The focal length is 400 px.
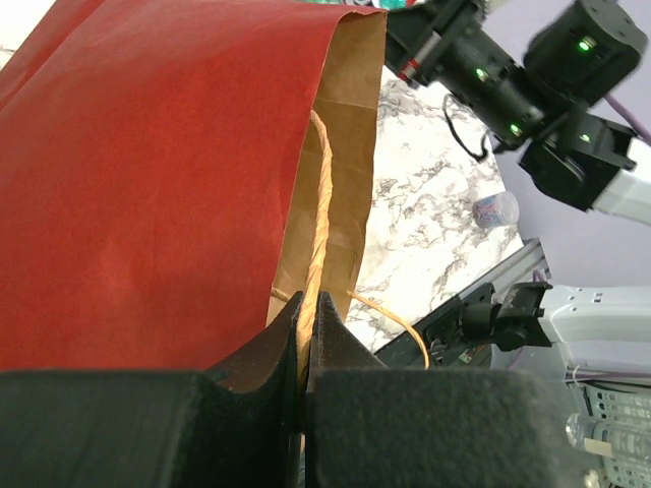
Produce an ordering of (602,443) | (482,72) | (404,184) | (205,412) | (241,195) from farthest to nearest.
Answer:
1. (602,443)
2. (404,184)
3. (482,72)
4. (241,195)
5. (205,412)

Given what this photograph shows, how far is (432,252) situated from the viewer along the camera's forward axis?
0.635 m

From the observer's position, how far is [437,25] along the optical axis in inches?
14.03

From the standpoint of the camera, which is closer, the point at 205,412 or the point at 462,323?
the point at 205,412

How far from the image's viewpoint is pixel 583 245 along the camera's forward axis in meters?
0.761

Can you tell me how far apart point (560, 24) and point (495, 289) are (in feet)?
1.638

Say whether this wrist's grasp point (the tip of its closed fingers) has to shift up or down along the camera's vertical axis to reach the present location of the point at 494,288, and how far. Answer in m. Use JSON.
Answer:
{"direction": "down", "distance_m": 0.051}

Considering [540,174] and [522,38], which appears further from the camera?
[522,38]

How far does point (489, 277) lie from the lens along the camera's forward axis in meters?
0.715

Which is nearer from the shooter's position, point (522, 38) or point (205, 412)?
point (205, 412)

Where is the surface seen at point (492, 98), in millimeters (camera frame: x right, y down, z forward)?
(148, -137, 359)

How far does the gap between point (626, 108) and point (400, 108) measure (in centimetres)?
36.9

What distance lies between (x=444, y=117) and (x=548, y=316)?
1.255 ft

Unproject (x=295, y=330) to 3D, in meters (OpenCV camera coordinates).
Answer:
(-0.009, 0.021, 0.102)

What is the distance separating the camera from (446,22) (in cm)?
35.5

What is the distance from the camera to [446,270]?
64.7 centimetres

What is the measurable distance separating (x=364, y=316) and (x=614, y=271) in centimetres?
52.6

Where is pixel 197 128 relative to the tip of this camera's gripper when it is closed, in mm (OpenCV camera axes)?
(-45, -66, 8)

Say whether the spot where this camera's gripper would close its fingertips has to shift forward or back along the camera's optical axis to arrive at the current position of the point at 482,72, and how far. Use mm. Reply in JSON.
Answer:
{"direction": "forward", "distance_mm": 206}

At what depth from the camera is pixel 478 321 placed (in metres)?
0.608

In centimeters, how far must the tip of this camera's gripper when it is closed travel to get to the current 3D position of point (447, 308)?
52.4

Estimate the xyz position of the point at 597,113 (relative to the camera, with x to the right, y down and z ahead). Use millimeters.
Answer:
(449, -227, 659)

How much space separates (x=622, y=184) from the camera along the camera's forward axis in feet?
1.122

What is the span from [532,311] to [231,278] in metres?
0.492

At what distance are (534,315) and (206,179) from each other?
49.4 cm

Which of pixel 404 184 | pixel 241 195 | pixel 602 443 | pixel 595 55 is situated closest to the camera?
pixel 241 195

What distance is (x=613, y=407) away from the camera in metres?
0.800
